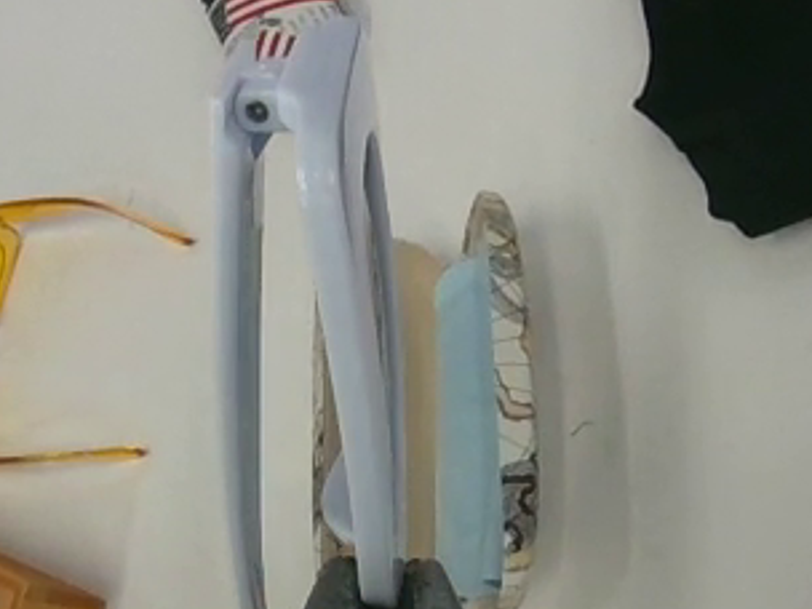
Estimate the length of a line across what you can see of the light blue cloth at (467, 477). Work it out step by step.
True size ≈ 13.4 cm
Edge pixels: (460, 263), (471, 597)
Size in the image = √((471 - 460)² + (597 - 263)²) = 334 px
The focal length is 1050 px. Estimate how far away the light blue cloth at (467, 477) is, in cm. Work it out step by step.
Depth = focal length · true size / size in the image = 1050 · 13.4 / 334 = 42.1 cm
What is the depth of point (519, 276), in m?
0.37
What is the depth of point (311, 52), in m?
0.10
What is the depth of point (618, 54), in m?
0.43
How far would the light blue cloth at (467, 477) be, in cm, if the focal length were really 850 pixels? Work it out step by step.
Depth = focal length · true size / size in the image = 850 · 13.4 / 334 = 34.1 cm
